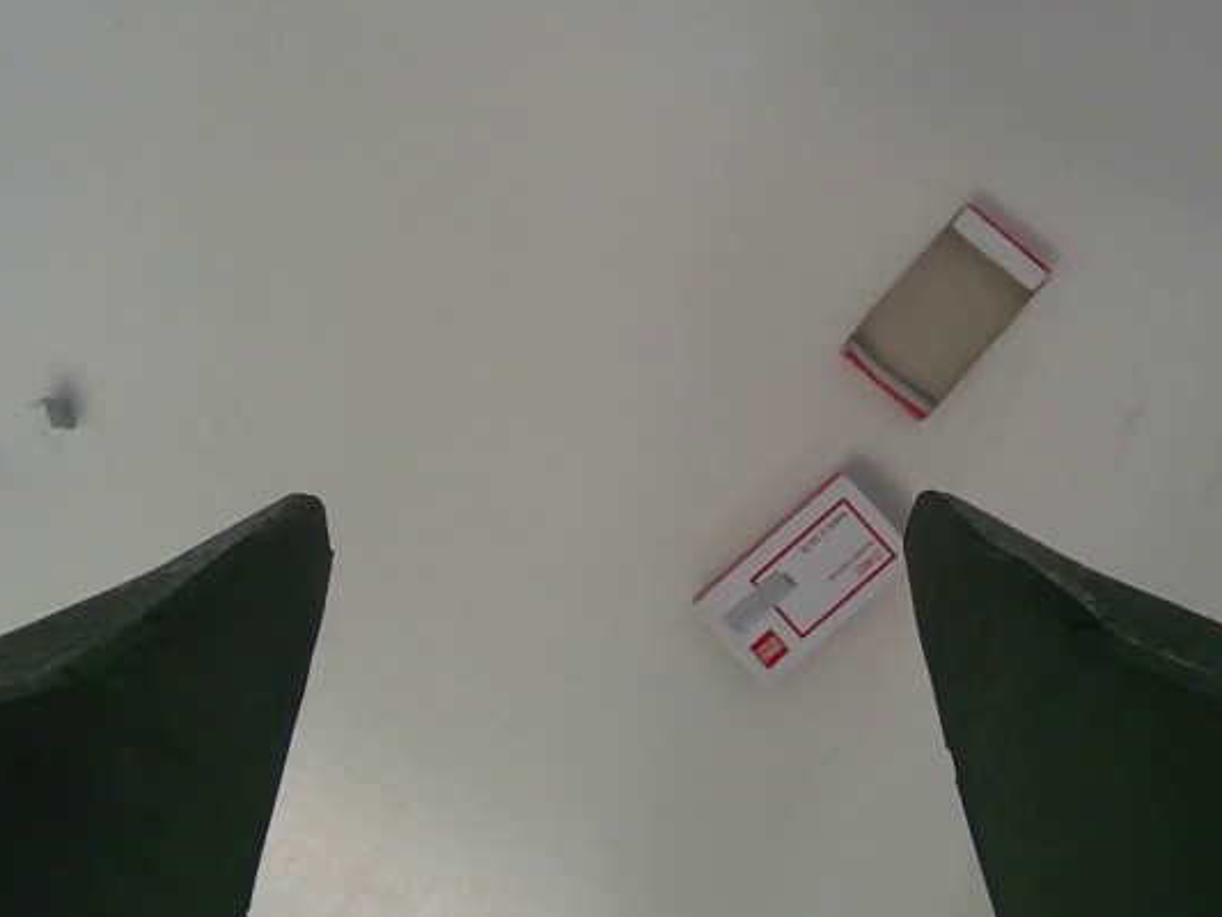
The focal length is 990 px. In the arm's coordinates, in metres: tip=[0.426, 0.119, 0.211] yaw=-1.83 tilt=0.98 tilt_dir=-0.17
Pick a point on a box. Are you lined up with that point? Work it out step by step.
Box: pixel (817, 569)
Spot straight below the gripper: (690, 496)
Error right in the picture ≈ 0.044 m
Error up in the picture ≈ -0.024 m
Picture right, in the arm's axes = (cos(yaw), sin(yaw)) = (cos(-1.83), sin(-1.83)) = (-0.256, -0.967)
Picture up, in the arm's axes = (-sin(yaw), cos(yaw)) = (0.967, -0.256)
Move = error right × picture right + error up × picture up = 0.044 × (-0.256, -0.967) + (-0.024) × (0.967, -0.256) = (-0.034, -0.036) m
New position = tip + move = (0.426, 0.119) + (-0.034, -0.036) = (0.392, 0.083) m
Distance to move = √((-0.034)² + (-0.036)²) = 0.050 m
Lined up (within 0.02 m)? 0.050 ≥ 0.02, so no
